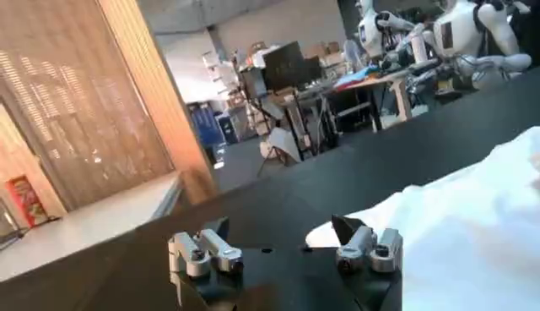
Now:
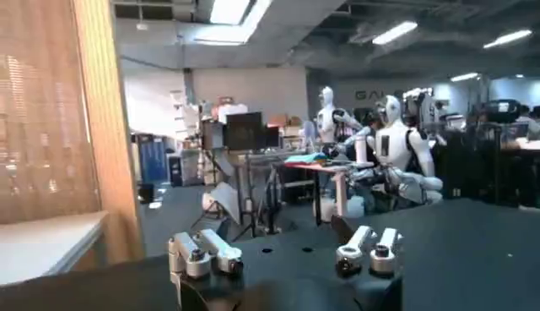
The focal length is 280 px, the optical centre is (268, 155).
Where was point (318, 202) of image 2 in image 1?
[378, 121]
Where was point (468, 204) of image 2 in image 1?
out of view
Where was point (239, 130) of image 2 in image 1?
[278, 68]
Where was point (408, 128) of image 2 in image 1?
[476, 4]
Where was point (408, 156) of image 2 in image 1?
[480, 39]
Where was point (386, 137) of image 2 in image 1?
[448, 24]
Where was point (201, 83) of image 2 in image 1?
[228, 37]
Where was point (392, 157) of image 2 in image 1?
[459, 46]
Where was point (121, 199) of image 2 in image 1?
[191, 157]
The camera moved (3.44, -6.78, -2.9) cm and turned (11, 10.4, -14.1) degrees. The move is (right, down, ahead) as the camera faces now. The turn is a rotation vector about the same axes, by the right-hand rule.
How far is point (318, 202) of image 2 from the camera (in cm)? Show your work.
Same point in image 1: (378, 121)
Lens distortion: small
Without the rotation = (378, 121) rotated by (-11, -10.4, 14.1) degrees = (321, 195)
Shift in y = 195 - 202 = -7 px, too small to triangulate
Depth ≈ 269.3 cm
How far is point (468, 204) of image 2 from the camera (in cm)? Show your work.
Same point in image 1: out of view, so can't triangulate
Depth ≈ 83.0 cm
